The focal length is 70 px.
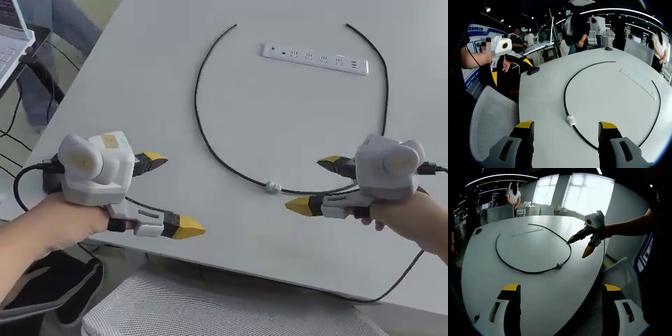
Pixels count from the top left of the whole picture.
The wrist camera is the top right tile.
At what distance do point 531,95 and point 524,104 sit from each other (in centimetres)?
5.6

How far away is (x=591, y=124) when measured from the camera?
18.7cm

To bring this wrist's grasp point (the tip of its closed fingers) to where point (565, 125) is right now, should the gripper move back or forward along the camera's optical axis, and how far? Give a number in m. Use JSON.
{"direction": "forward", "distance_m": 0.075}

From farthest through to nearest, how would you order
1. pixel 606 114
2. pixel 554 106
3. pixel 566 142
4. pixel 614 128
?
pixel 554 106, pixel 606 114, pixel 566 142, pixel 614 128

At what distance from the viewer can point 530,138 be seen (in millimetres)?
68

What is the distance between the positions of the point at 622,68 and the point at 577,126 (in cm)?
45.9

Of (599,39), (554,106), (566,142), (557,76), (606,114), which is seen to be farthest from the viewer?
(599,39)

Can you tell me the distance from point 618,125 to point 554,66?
49.5 centimetres

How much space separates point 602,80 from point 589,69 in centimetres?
11.4

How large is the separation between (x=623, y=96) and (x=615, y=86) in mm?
60

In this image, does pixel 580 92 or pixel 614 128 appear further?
pixel 580 92

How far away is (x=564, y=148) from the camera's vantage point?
0.146 m

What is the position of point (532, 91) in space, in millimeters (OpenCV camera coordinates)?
(-150, 20, 344)

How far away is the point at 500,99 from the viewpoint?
263 mm

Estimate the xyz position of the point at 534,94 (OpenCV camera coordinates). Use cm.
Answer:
(-13.4, 3.5, 32.3)

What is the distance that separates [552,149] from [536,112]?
0.145 m

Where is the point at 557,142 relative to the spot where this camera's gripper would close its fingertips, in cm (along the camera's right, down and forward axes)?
(-2.1, 9.0, 3.9)

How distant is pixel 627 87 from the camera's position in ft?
0.831

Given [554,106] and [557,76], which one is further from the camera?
[557,76]

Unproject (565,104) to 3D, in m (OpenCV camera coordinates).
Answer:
(0.008, 0.059, 0.253)

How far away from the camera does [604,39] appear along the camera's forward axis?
95.31 inches

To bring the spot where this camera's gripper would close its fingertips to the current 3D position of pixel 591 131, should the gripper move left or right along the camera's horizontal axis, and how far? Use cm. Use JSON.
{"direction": "right", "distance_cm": 7.4}

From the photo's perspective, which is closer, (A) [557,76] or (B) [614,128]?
(B) [614,128]

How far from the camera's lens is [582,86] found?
311mm

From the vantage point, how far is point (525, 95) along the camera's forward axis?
0.328 m

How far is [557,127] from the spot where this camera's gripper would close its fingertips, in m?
0.097

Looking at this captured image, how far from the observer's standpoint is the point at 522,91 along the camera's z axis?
1.170 feet
